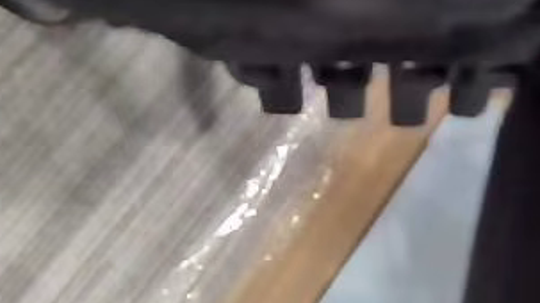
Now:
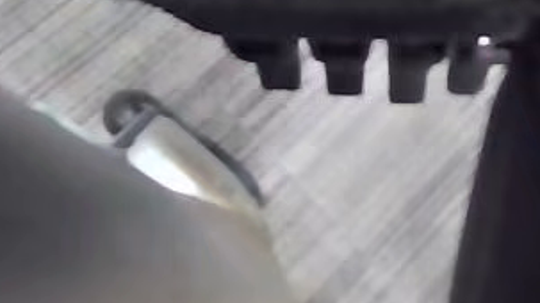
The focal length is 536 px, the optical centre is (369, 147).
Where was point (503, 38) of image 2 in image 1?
on the gripper
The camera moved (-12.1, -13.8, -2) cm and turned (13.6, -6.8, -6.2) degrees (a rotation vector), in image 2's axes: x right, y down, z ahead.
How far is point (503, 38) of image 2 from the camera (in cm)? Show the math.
In image 1: it moves with the camera, so can't triangulate
Estimated depth ≈ 6.2 cm
